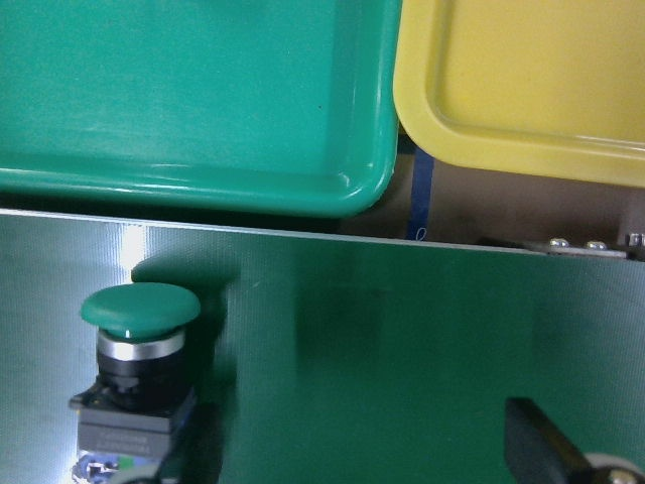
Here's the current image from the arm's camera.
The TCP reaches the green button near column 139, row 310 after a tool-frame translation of 7 cm left, 4 cm up and 0 cm forward.
